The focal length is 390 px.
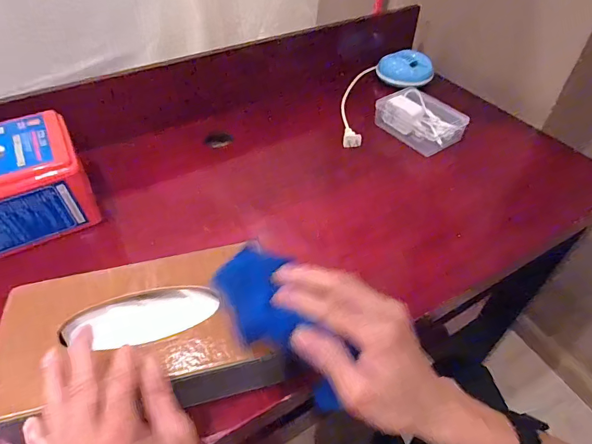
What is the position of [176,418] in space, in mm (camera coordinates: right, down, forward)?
(-84, 138, 275)

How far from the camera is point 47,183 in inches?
18.14

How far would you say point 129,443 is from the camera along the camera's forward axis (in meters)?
0.247

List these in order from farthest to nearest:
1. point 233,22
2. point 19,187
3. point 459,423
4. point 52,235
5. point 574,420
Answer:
point 574,420 > point 233,22 > point 52,235 > point 19,187 > point 459,423

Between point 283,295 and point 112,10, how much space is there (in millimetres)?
654

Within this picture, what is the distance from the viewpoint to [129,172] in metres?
0.633

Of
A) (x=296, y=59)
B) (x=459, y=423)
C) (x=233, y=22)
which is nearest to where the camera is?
(x=459, y=423)

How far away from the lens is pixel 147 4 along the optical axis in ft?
2.261

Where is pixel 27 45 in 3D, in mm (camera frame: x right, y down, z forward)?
(-464, -306, 677)

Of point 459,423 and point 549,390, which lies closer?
point 459,423

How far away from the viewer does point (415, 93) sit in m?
0.692

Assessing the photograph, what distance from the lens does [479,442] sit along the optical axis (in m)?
0.282

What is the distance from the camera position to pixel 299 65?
0.676m

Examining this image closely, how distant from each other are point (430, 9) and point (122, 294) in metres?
0.876

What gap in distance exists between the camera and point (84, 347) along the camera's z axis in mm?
305

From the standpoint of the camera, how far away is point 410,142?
2.152 ft

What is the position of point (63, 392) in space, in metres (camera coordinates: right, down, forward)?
(-0.168, 0.123, 0.282)

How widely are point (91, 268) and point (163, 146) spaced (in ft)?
0.727

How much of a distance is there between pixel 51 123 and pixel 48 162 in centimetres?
8.2

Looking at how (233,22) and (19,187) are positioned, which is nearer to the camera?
(19,187)

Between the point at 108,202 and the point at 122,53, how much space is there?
30.2 cm

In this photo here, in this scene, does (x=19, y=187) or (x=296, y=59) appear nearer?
(x=19, y=187)

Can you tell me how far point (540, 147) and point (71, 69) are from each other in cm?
86.5
